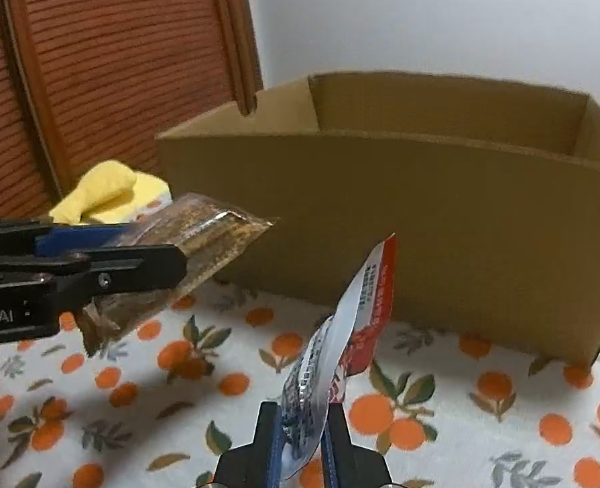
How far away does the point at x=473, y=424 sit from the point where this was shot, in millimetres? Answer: It's roughly 180 mm from the lens.
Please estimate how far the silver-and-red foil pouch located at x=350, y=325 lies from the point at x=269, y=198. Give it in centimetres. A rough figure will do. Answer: About 14 cm.
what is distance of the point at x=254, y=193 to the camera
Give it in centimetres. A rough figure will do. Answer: It's 25 cm away.
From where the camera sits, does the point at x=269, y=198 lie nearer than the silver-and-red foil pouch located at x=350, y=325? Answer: No
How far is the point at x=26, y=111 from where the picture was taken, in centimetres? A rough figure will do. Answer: The camera is 70 cm from the point at x=26, y=111.
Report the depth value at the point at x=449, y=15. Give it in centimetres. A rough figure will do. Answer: Approximately 167 cm.
